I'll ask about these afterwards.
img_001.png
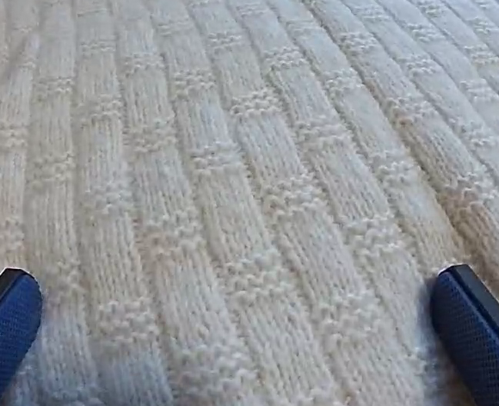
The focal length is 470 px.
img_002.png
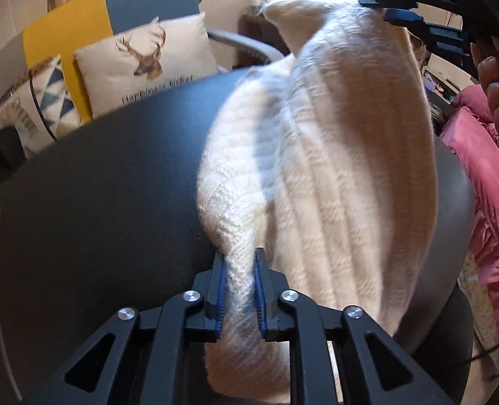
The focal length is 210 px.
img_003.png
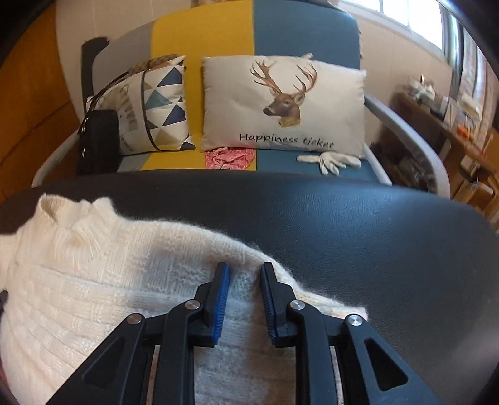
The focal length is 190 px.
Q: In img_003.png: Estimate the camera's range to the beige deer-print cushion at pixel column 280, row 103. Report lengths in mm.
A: Around 437mm
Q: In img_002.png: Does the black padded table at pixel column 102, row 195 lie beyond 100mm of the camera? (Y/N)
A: Y
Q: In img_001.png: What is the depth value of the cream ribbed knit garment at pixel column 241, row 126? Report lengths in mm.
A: Around 141mm
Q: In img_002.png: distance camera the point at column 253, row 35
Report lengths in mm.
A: Around 1022mm
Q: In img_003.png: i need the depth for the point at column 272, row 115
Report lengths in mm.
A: Around 458mm
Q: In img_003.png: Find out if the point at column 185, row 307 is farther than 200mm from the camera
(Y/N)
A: N
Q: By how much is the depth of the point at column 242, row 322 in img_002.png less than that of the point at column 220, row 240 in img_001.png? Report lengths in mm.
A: 24mm
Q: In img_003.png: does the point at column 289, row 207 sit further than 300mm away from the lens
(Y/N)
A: N
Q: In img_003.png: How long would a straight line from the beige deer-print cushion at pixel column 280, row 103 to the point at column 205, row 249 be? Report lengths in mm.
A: Around 467mm
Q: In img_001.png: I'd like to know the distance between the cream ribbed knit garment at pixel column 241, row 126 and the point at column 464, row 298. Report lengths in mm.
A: Around 80mm
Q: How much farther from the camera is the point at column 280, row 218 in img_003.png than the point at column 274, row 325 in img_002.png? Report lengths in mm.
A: 85mm
